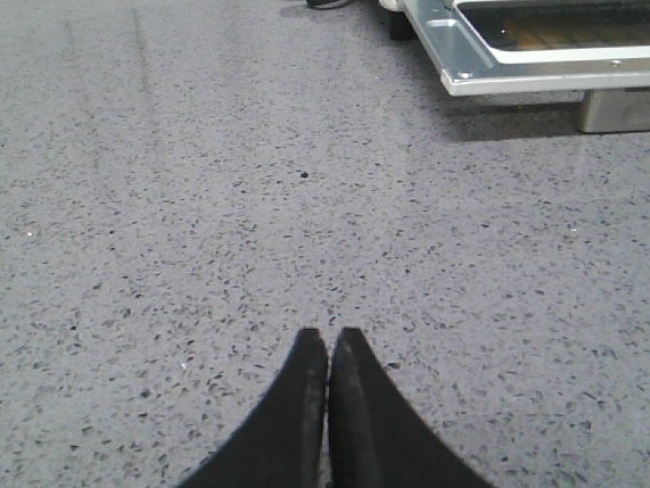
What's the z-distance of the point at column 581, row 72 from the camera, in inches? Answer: 9.9 inches.
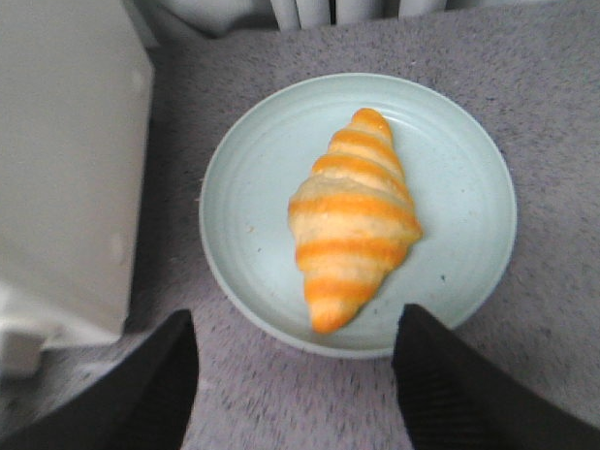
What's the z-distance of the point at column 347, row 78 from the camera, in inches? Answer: 13.8 inches.
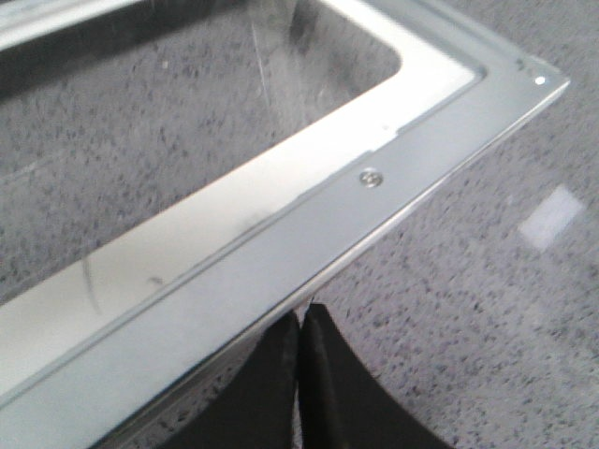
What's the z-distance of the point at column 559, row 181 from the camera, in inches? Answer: 9.4 inches.
